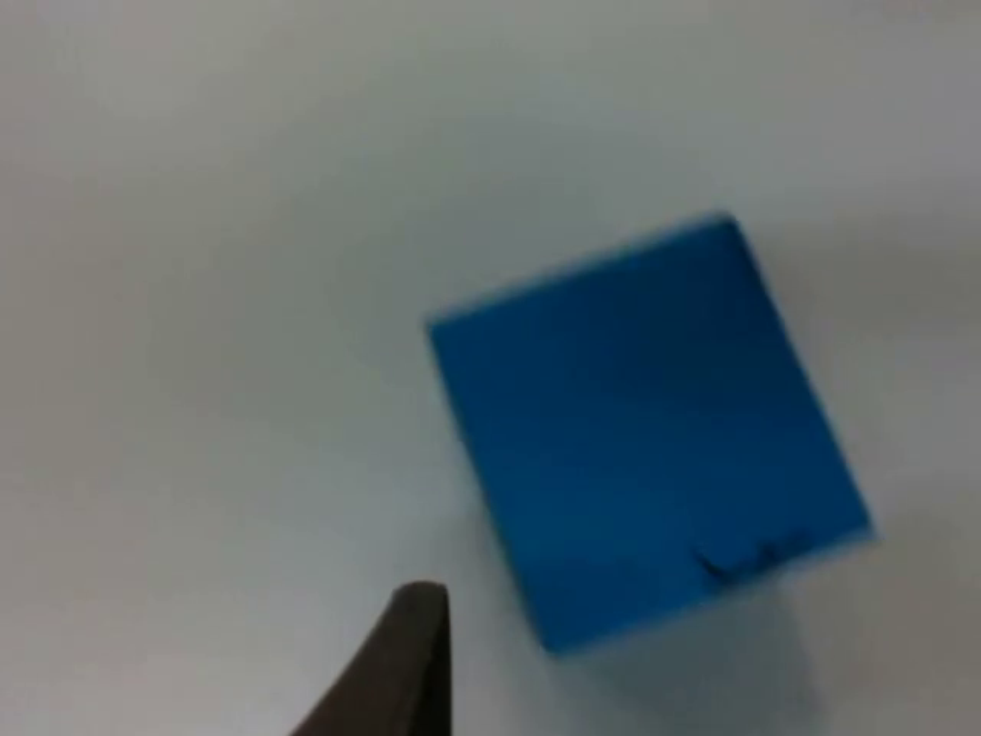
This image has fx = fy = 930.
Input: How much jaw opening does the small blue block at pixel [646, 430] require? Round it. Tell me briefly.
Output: I'd say 5 centimetres.
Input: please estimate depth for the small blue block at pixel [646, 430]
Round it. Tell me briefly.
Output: Maybe 13 centimetres.
